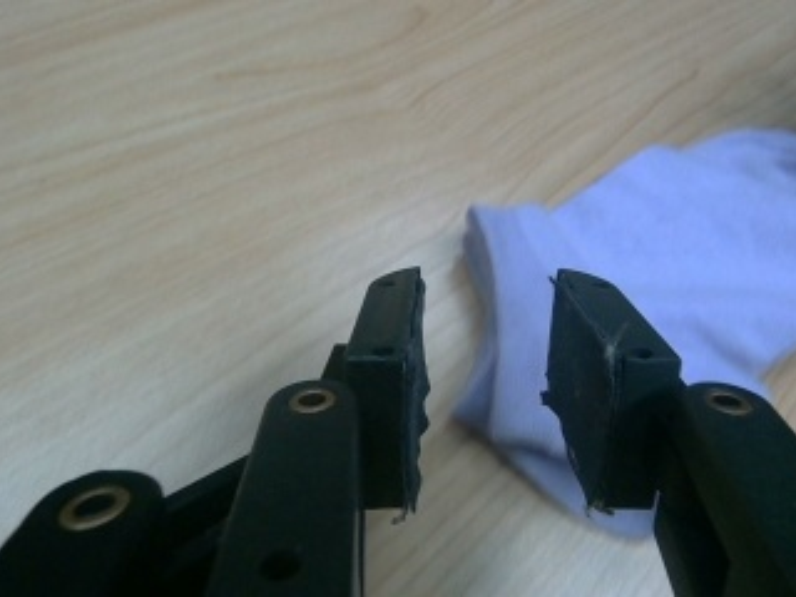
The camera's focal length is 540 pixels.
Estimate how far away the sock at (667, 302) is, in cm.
16.9
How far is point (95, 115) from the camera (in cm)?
17.4
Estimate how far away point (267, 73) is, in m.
0.199
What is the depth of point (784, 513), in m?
0.052
